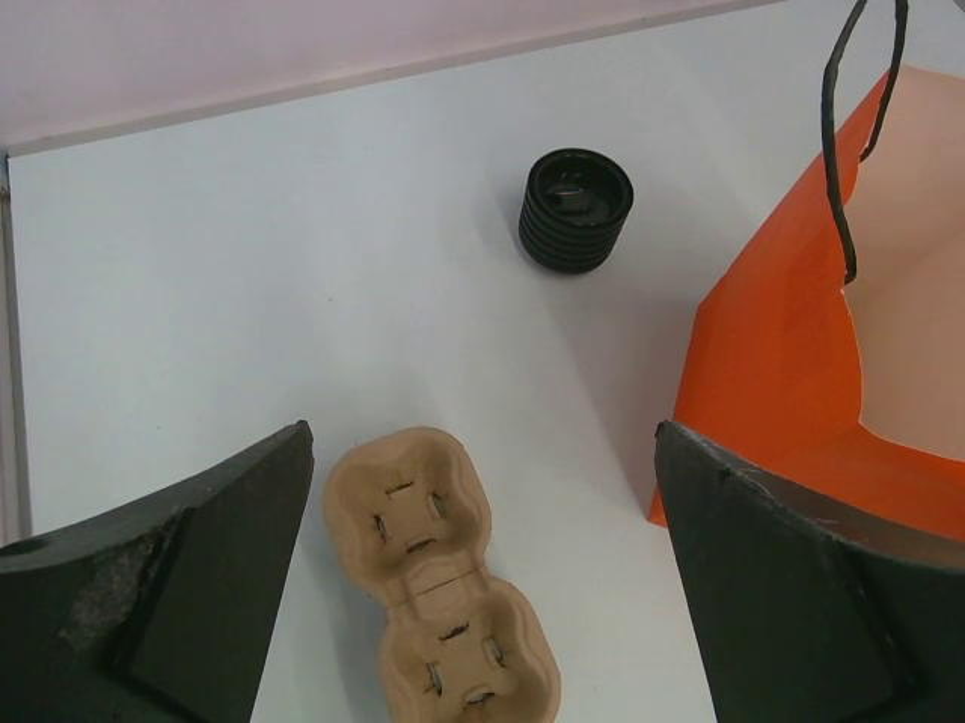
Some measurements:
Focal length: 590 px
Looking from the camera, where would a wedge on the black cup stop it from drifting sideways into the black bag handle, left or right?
right
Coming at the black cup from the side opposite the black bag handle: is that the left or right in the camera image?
left
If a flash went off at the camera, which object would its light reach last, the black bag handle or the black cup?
the black cup
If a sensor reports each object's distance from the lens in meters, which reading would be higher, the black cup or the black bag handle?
the black cup
